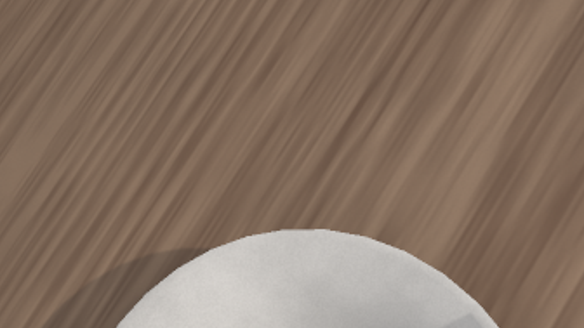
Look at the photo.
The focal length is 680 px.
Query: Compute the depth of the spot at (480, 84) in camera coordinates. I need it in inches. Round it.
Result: 10
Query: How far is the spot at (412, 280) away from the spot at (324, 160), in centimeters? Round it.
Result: 7
